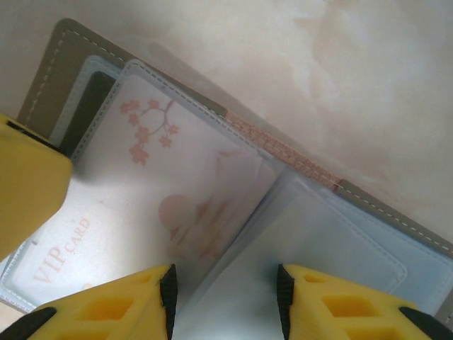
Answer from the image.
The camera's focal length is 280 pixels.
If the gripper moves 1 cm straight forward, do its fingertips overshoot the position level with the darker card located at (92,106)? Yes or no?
no

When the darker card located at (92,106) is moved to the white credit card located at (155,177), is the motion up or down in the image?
down

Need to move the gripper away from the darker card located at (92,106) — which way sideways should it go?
right

